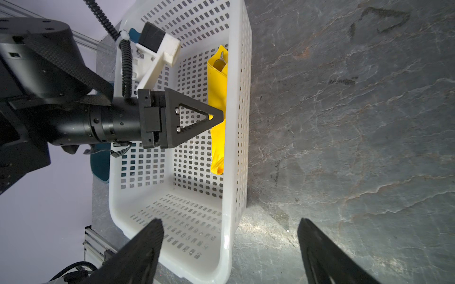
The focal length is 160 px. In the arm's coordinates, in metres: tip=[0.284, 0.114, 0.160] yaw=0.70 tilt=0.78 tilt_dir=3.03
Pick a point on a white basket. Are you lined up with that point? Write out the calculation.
White basket: pixel (163, 184)
Where the gripper would land if it went straight down: (289, 183)
Gap right in the picture ≈ -0.248 m
Gap up in the picture ≈ -0.028 m
Picture right, in the arm's axes = (cos(yaw), sin(yaw)) = (cos(0.70), sin(0.70)) = (0.765, 0.644)
Picture up, in the arm's axes = (-sin(yaw), cos(yaw)) = (-0.644, 0.765)
Move = gap right × picture right + gap up × picture up = -0.248 × (0.765, 0.644) + (-0.028) × (-0.644, 0.765) = (-0.172, -0.181) m
New position = tip + move = (0.284, 0.114) + (-0.172, -0.181) = (0.112, -0.067) m
Distance to move = √((-0.172)² + (-0.181)²) = 0.250 m
Lined up (within 0.02 m)? 0.250 ≥ 0.02, so no
